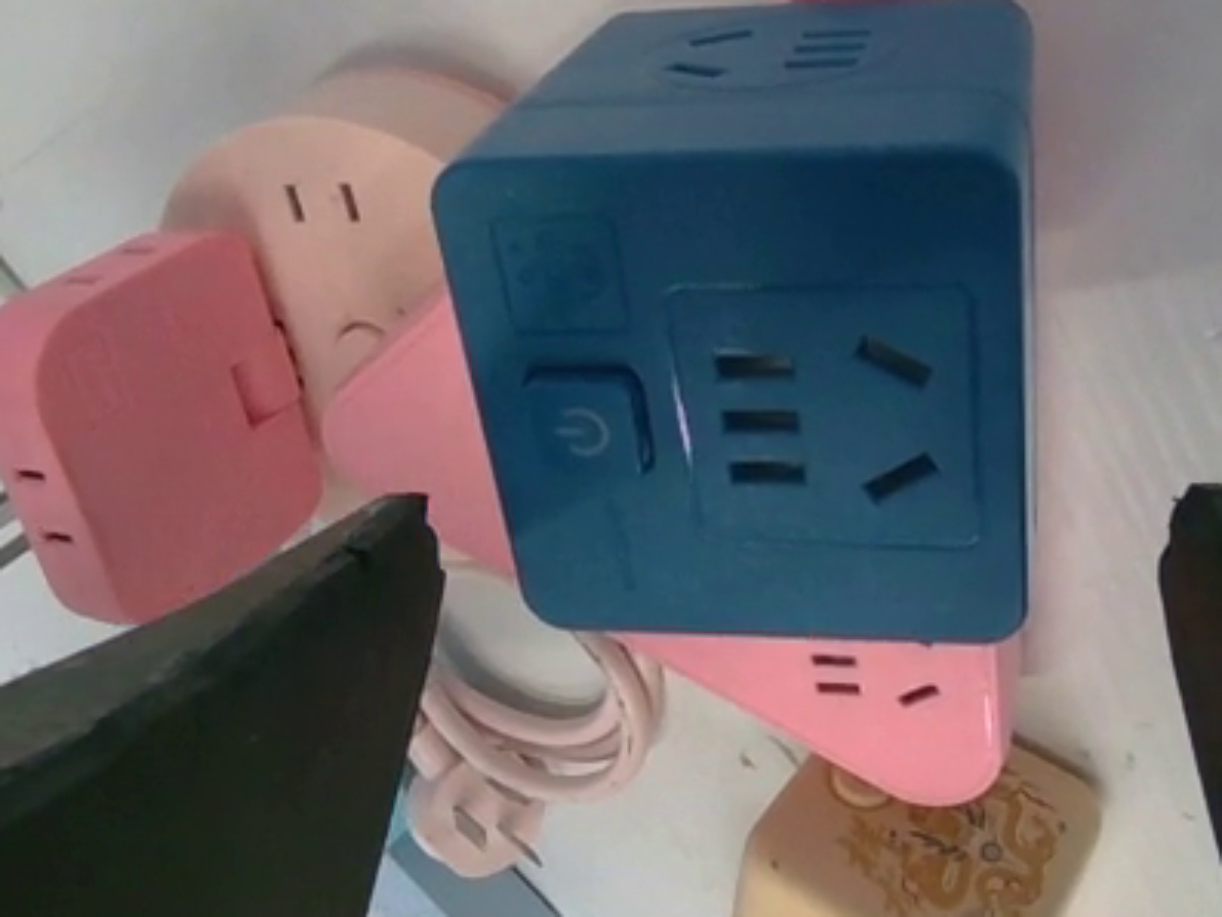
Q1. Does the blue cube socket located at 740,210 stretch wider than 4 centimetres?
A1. yes

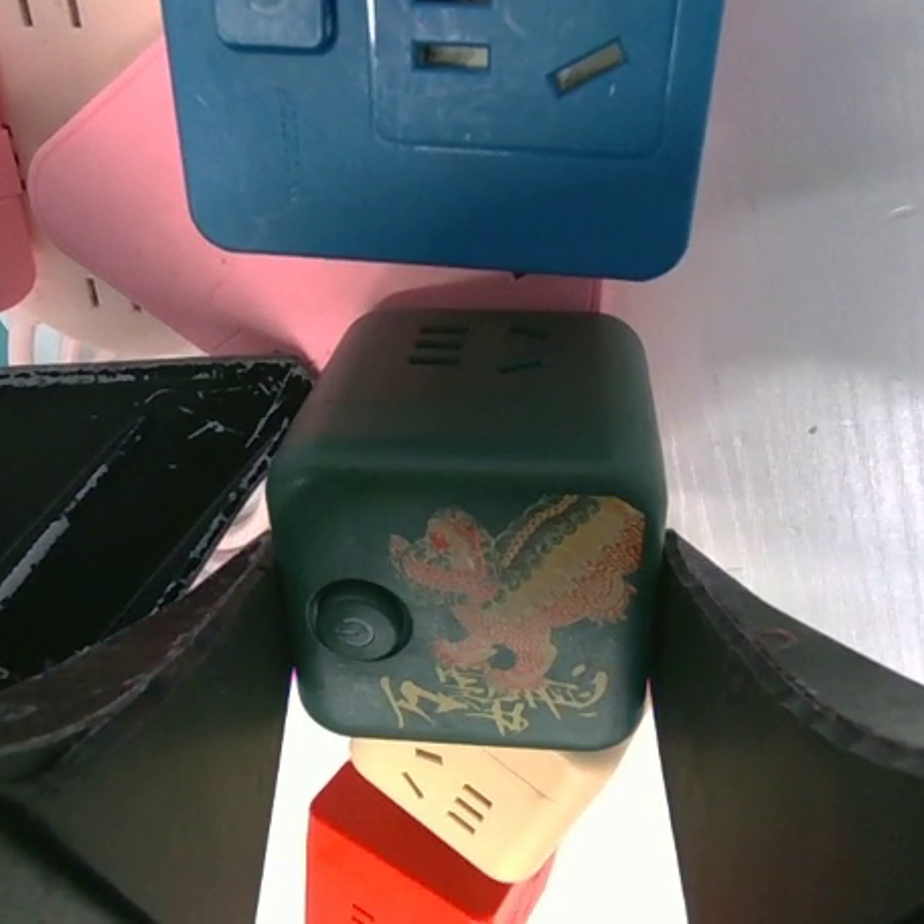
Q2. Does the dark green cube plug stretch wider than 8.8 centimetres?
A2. no

